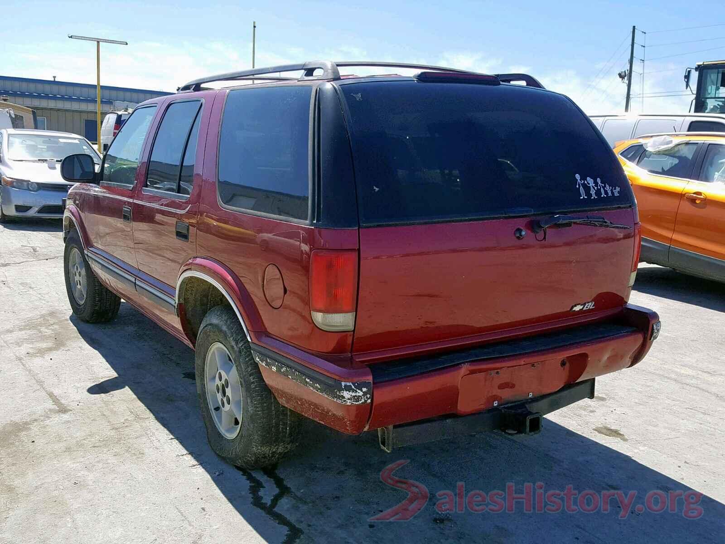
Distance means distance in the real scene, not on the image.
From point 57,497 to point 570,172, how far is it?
9.46 feet

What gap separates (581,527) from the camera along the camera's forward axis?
3.03 metres

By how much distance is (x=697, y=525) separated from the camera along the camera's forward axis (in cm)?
308

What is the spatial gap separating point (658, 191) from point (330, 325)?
6.21 meters

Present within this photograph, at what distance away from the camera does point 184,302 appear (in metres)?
3.89

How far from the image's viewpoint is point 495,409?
9.89ft

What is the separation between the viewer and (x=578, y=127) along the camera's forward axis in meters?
3.50

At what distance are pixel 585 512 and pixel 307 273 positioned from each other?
5.66ft

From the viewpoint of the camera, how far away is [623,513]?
3156mm

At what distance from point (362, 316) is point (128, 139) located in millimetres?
3028

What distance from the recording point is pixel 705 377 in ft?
16.5

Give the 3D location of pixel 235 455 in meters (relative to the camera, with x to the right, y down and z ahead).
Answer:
(-0.63, 0.91, 3.38)

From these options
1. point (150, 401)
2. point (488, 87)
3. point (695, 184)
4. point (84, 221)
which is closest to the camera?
point (488, 87)

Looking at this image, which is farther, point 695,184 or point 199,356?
point 695,184

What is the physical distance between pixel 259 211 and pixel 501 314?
1.18m

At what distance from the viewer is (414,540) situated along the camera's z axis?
2898mm

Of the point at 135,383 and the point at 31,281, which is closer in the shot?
the point at 135,383

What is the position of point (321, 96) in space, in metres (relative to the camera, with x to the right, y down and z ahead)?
(-0.18, -0.74, 2.90)

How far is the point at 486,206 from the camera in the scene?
298cm

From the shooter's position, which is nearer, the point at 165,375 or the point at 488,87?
the point at 488,87

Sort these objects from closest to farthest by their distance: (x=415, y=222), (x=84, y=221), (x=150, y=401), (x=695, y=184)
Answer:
(x=415, y=222), (x=150, y=401), (x=84, y=221), (x=695, y=184)

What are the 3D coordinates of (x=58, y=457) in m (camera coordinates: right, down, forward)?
(-1.59, 0.97, 3.58)

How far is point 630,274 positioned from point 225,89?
2.34 metres
